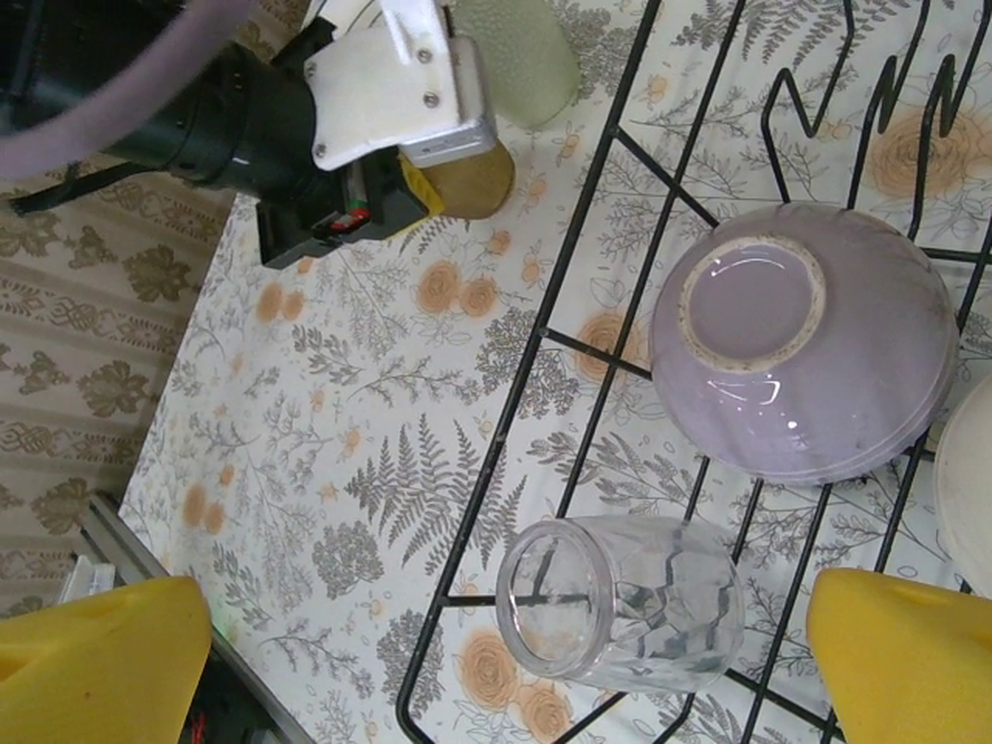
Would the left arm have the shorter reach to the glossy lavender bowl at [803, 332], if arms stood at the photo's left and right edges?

no

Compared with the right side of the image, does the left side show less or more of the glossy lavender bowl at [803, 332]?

less

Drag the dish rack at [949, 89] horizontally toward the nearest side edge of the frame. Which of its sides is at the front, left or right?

right

